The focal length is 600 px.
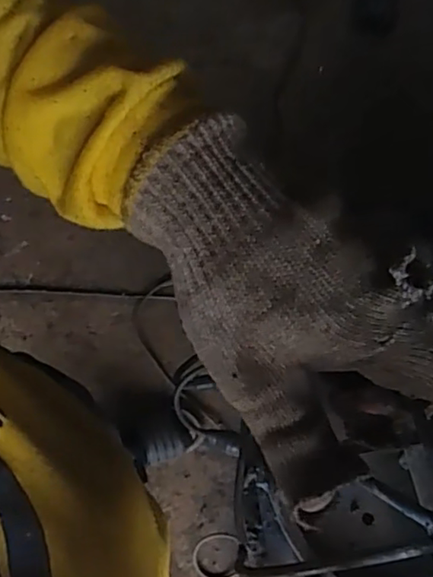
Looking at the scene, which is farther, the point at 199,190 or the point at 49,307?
the point at 49,307

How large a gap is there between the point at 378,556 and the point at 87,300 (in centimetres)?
119.0

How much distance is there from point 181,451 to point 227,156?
3.487ft

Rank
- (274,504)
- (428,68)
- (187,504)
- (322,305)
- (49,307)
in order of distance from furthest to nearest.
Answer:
(428,68)
(49,307)
(187,504)
(274,504)
(322,305)

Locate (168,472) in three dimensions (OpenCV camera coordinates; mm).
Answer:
(-98, 379, 1221)

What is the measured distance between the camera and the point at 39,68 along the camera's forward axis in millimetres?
221

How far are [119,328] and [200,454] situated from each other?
329 millimetres

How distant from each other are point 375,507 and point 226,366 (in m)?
0.23

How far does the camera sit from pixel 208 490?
3.939 ft

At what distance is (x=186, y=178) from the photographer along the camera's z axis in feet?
0.70

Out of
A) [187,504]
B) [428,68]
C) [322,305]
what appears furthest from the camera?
[428,68]

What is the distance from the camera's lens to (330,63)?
160.2 centimetres

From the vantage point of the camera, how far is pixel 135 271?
4.432 feet

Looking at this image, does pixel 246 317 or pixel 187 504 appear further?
pixel 187 504

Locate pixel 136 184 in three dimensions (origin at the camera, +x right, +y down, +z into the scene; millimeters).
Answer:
(-28, -37, 215)

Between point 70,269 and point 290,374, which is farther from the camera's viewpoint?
point 70,269

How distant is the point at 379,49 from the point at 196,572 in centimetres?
132.6

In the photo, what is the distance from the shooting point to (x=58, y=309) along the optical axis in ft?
4.40

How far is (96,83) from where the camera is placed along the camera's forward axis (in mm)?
211

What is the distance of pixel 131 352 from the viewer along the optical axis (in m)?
1.30

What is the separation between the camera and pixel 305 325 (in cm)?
21.2

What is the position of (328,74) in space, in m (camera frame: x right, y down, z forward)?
(0.301, -0.572, 1.607)

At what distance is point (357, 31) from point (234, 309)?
5.112 ft
